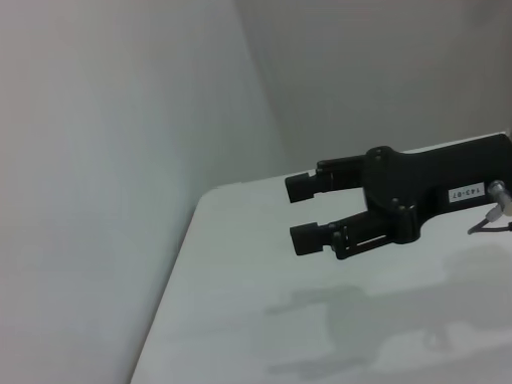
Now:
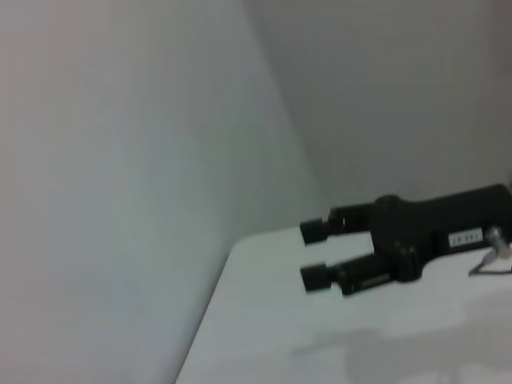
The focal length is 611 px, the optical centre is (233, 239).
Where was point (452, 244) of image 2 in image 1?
[451, 200]
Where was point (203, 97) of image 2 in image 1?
[165, 35]
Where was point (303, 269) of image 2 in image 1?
[293, 230]
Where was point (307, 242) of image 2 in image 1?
[292, 200]
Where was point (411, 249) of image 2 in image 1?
[412, 207]
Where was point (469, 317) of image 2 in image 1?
[453, 273]
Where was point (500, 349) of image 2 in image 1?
[487, 307]
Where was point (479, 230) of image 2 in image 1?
[481, 185]
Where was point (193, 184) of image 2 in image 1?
[157, 132]
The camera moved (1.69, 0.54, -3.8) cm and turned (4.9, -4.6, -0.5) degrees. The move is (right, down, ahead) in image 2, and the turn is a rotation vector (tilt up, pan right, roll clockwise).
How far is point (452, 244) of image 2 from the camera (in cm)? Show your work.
Match in image 1: (451, 200)
Lens distortion: small
With the camera's turn undone = (451, 200) rotated by (-4.9, 4.6, 0.5) degrees = (508, 254)
Shift in x = 508 - 452 = 56 px
Pixels from centre = 508 - 233 = 275 px
Depth = (focal length · move right - pixels from centre · move ahead) / shift = (611 · 1.69 - 275 · (-3.8)) / 56 = (1032.59 - (-1045)) / 56 = 2077.59 / 56 = 37.1 cm
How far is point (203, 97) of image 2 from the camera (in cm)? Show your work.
Match in image 1: (165, 35)
Lens distortion: small
With the camera's turn undone = (165, 35) rotated by (-4.9, 4.6, 0.5) degrees = (217, 92)
Shift in x = 217 - 203 = 14 px
Pixels from centre = 217 - 233 = -16 px
Depth = (focal length · move right - pixels from centre · move ahead) / shift = (611 · 1.69 - (-16) · (-3.8)) / 14 = (1032.59 - 60.8) / 14 = 971.79 / 14 = 69.4 cm
